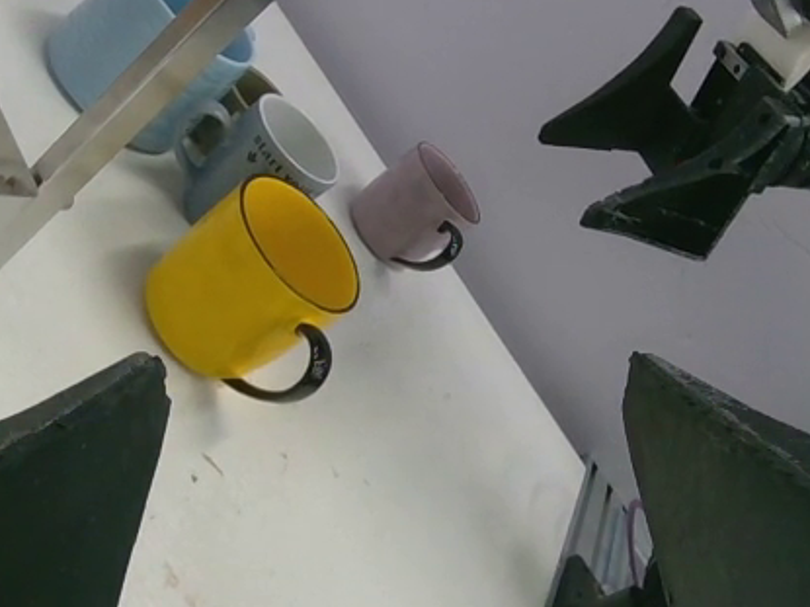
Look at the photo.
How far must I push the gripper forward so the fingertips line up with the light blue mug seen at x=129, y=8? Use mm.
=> approx. 309 mm
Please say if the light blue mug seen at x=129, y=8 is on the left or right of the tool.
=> left
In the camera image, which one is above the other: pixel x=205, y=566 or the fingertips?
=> the fingertips
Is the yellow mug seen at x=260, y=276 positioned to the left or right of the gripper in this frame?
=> left
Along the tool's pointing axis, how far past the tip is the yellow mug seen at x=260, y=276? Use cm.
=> approx. 15.3 cm
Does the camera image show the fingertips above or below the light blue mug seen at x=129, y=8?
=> below
